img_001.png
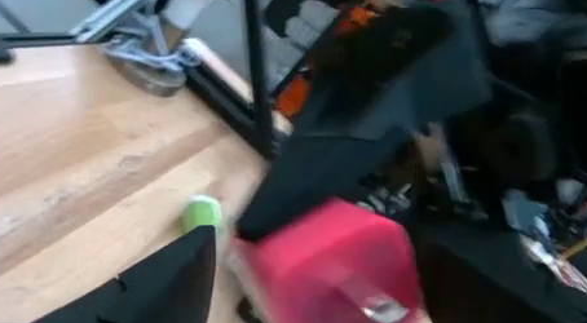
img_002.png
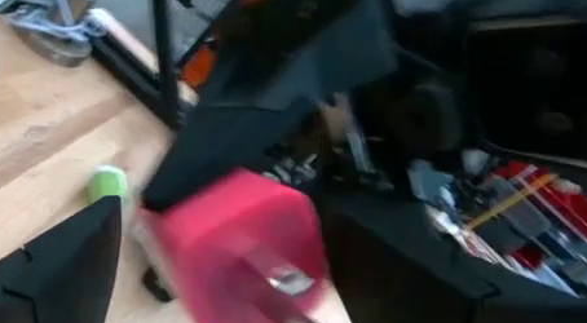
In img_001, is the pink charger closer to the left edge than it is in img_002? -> no
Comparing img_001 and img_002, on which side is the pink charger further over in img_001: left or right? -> right
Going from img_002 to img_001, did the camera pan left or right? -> left
